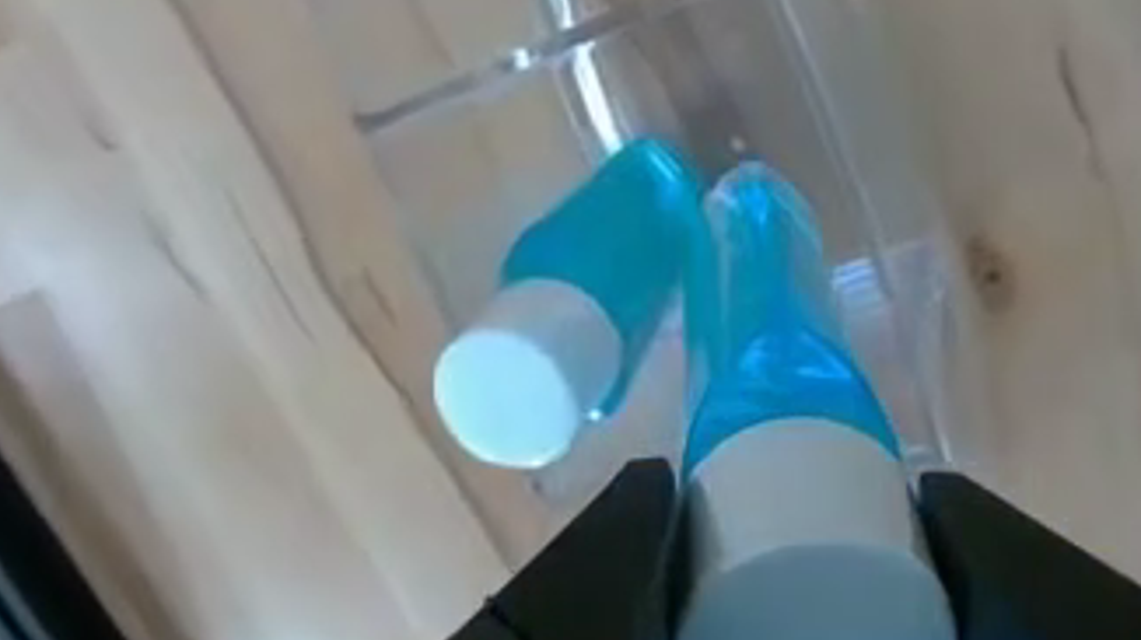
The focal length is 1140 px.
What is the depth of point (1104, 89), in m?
0.21
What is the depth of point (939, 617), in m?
0.09
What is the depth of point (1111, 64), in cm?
21.1
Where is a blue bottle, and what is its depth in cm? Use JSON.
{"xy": [537, 365], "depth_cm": 15.4}
